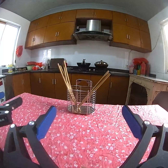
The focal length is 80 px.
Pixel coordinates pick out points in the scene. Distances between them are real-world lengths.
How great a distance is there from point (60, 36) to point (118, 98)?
1.903 metres

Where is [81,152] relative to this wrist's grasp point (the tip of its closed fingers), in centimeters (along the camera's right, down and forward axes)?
(-2.2, 16.8, 4.3)

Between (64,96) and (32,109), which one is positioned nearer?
(32,109)

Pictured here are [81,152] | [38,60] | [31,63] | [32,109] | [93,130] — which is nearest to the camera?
[81,152]

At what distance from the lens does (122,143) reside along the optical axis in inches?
7.70

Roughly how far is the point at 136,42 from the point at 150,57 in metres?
0.593

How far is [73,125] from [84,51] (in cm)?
194.1

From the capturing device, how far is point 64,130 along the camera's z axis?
266 mm

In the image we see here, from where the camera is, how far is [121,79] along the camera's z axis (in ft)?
4.675

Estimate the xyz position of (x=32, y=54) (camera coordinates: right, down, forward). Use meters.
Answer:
(-1.766, -1.008, 2.153)

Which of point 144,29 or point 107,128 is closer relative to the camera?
point 107,128

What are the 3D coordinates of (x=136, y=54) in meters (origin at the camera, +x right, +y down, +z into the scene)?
(1.476, -0.854, 1.759)

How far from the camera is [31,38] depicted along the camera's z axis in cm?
166.7

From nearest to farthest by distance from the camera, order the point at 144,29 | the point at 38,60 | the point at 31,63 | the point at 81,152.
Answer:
the point at 81,152 < the point at 144,29 < the point at 31,63 < the point at 38,60

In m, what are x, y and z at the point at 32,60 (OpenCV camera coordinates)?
(-1.737, -0.785, 2.185)

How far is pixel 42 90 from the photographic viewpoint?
66.72 inches

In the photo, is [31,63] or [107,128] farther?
[31,63]

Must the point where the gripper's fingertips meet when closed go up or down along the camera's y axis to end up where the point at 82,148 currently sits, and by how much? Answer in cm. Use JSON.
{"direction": "down", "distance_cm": 16.4}

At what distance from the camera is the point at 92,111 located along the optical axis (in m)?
0.399

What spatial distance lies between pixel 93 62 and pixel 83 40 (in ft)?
2.174

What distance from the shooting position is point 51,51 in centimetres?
205.7

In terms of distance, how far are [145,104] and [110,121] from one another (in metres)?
1.140

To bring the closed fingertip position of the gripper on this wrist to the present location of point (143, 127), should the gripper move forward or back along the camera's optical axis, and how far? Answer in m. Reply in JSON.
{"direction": "back", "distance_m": 0.074}

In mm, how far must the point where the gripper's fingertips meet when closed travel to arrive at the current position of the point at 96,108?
351

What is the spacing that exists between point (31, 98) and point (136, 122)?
25.28 inches

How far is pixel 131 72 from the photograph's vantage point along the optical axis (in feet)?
5.859

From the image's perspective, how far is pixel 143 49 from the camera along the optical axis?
1.451 meters
